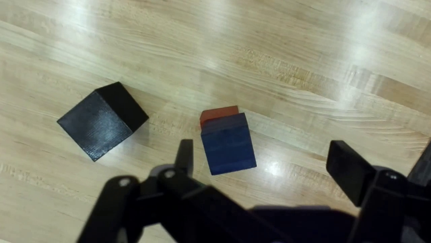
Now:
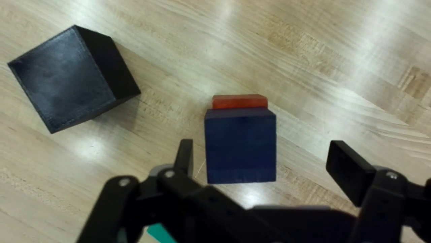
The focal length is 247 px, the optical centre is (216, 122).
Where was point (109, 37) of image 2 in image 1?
[118, 82]
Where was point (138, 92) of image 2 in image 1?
[147, 117]
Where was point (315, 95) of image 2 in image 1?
[280, 98]
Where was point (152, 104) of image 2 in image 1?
[159, 124]
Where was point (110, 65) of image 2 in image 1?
[124, 107]
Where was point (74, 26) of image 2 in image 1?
[95, 90]
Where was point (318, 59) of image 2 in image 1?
[277, 72]
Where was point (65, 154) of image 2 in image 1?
[103, 169]
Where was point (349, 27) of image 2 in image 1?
[297, 43]
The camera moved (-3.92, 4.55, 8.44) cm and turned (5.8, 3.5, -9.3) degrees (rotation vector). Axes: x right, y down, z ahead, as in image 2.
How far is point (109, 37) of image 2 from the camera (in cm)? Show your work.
Same point in image 1: (118, 82)
Lens distortion: small
With the camera's turn undone = (118, 82) rotated by (-5.8, -3.5, 9.3) degrees = (108, 90)
Shift in y = 90 − 37 = 53 px
Pixels from centre = 90 − 122 = -32 px
Depth = (focal length × move down − pixels from centre × move ahead) ÷ shift = (247 × 4.55 − (-32) × 8.44) ÷ 53 = (1123.85 − (-270.08)) ÷ 53 = 1393.93 ÷ 53 = 26.3 cm
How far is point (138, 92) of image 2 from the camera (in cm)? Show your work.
Same point in image 1: (147, 117)
Lens distortion: small
With the camera's turn undone = (147, 117) rotated by (-5.8, -3.5, 9.3) degrees = (130, 130)
Shift in y = 130 − 92 = 38 px
Pixels from centre = 130 − 122 = 8 px
Depth = (focal length × move down − pixels from centre × move ahead) ÷ shift = (247 × 4.55 − 8 × 8.44) ÷ 38 = (1123.85 − 67.52) ÷ 38 = 1056.33 ÷ 38 = 27.8 cm
